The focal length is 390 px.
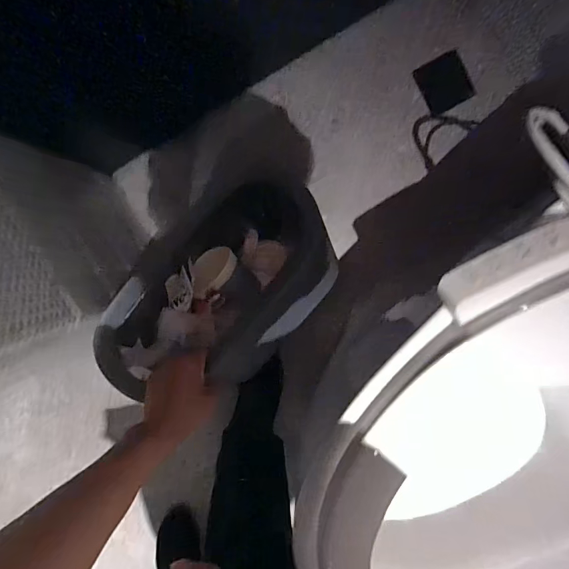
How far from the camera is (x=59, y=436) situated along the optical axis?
0.814 metres

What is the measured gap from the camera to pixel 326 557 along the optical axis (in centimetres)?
39.3

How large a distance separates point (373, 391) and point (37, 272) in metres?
0.353

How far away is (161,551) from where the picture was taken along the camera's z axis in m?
0.796

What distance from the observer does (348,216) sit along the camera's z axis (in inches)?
31.62

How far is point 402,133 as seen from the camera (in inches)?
32.10

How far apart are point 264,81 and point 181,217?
32.2 cm

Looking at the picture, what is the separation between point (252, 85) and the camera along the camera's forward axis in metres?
0.787

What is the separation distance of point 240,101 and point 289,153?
14.3cm

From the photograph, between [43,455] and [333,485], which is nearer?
[333,485]

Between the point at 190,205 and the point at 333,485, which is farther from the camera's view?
the point at 190,205

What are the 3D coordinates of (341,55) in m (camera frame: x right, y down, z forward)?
(0.117, -0.472, 0.810)

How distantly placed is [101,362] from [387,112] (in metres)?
0.719

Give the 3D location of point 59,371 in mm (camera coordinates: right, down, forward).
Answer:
(-457, 177, 799)

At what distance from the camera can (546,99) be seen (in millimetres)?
739

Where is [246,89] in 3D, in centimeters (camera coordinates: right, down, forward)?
(-7.7, -39.1, 78.9)

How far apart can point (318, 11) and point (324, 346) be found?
2.176 ft

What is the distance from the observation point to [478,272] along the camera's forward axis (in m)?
0.373

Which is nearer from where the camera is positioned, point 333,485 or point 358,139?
point 333,485

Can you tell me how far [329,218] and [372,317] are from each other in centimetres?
21.9

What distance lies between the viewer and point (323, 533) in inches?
15.49
